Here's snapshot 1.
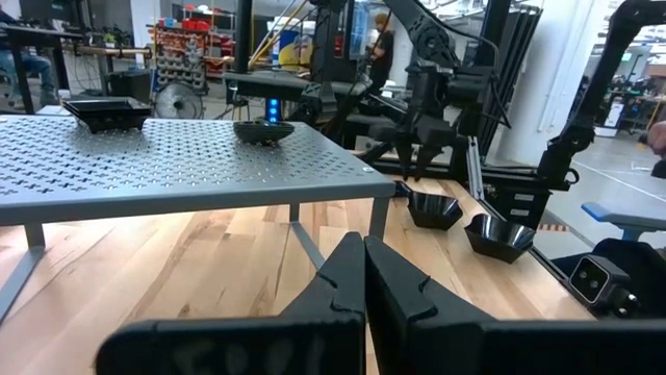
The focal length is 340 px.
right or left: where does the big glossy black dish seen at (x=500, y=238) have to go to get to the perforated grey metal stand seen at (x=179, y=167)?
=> left
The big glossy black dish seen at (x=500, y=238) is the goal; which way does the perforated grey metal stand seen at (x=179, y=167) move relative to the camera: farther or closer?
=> farther
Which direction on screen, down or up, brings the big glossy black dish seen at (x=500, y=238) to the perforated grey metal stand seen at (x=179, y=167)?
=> up
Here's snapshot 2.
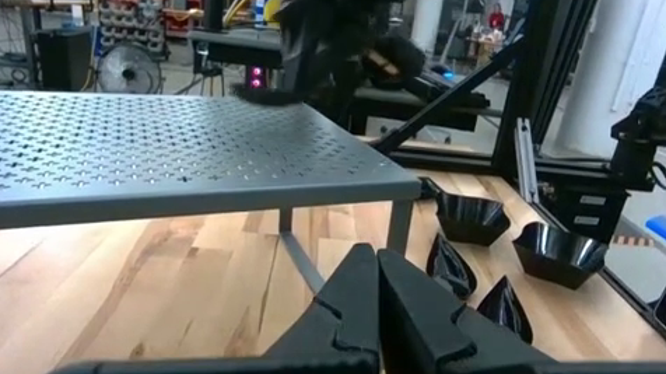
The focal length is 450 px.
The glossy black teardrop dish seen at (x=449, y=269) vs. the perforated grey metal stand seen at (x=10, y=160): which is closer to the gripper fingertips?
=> the perforated grey metal stand
